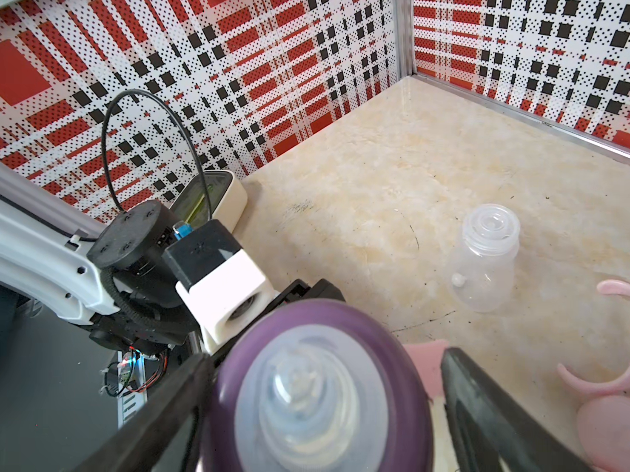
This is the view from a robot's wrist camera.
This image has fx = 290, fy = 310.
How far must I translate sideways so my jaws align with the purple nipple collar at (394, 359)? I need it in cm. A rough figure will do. right 2
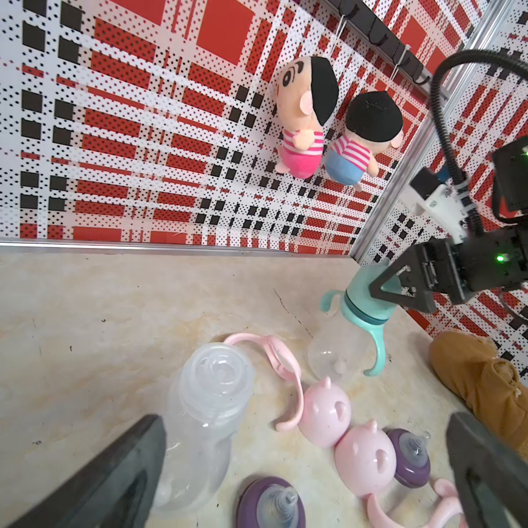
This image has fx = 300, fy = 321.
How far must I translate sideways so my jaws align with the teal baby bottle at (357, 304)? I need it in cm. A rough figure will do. right 7
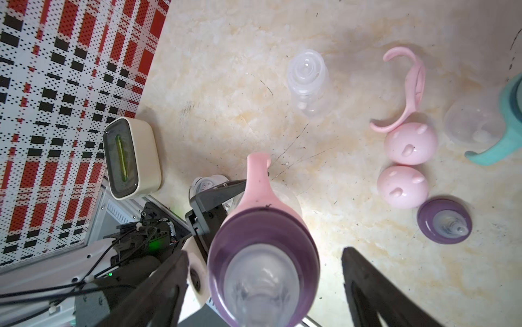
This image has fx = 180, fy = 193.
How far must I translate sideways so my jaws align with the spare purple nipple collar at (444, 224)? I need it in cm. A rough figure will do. right 28
